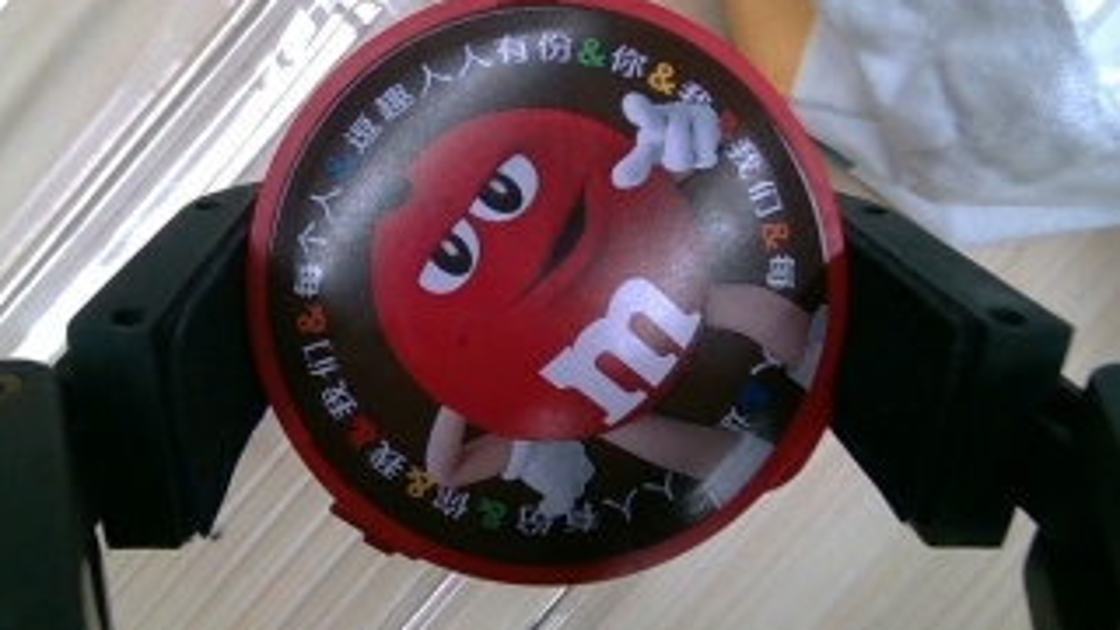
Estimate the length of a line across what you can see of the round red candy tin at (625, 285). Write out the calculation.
Real size ≈ 6.4 cm
Opposite edges: (250, 285), (841, 285)
Size in pixels = 841 − 250 = 591 px
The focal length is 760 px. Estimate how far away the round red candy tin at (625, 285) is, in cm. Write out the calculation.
Depth = focal length × real size ÷ size in pixels = 760 × 6.4 ÷ 591 = 8.2 cm
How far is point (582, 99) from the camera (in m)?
0.079
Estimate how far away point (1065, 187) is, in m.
0.140
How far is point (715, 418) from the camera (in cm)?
8.1
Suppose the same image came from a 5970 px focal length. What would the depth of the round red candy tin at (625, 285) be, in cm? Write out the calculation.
Depth = focal length × real size ÷ size in pixels = 5970 × 6.4 ÷ 591 = 64.6 cm
